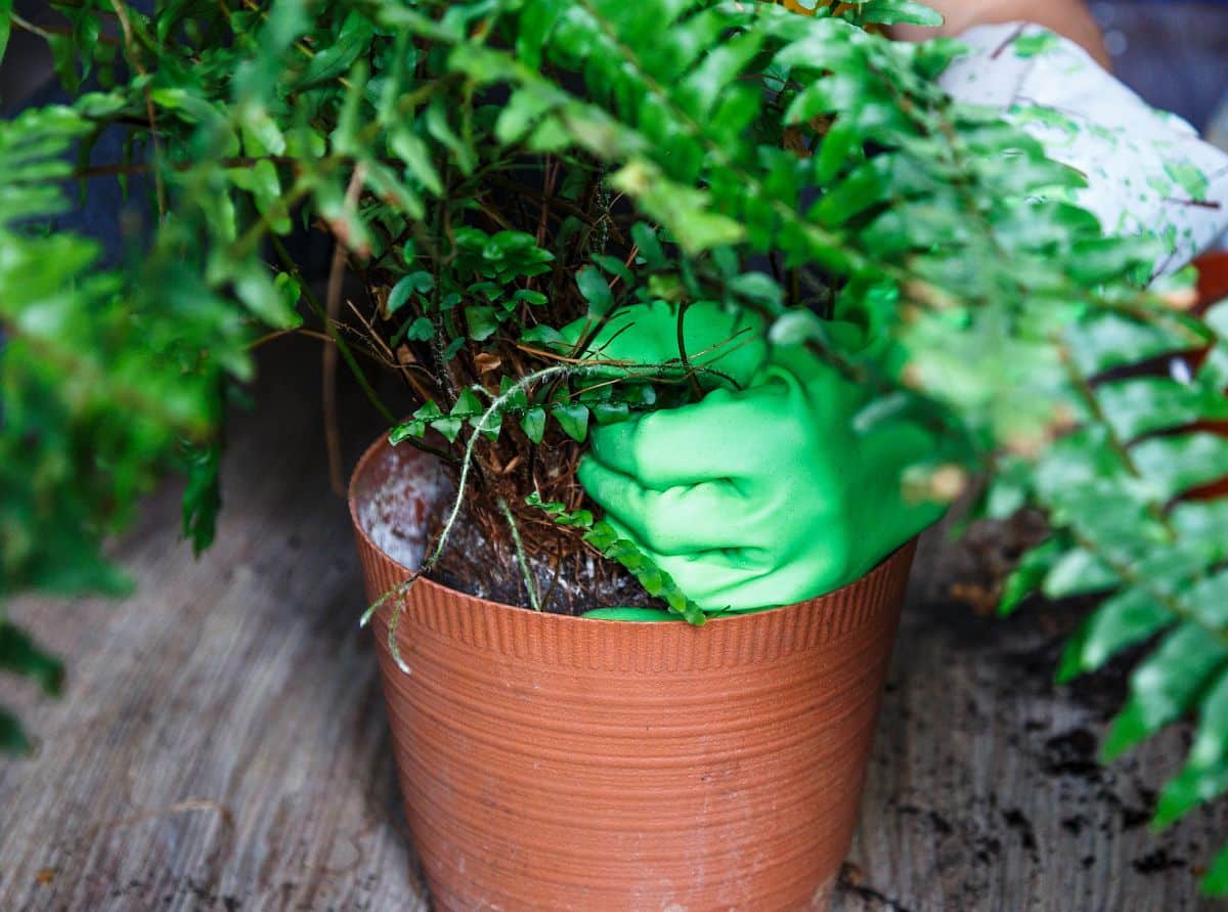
Input: Would a 3 cm slot accommodate the green leaf at pixel <202, 493> widthwise? Answer yes or no.
Output: Yes
Input: Along its longest axis, how long is the green leaf at pixel <202, 493>? Use a full sentence.
Output: From one end to the other, the green leaf at pixel <202, 493> is roughly 3.7 cm.
Input: How far away from the viewer does the green leaf at pixel <202, 493> sit? Use a full sentence.
Output: The green leaf at pixel <202, 493> appears at a camera distance of 61.4 cm.
Input: the depth at the green rubber glove at pixel <759, 482>? Use a full sentence.
Output: The photo places the green rubber glove at pixel <759, 482> at a depth of 58.9 cm.
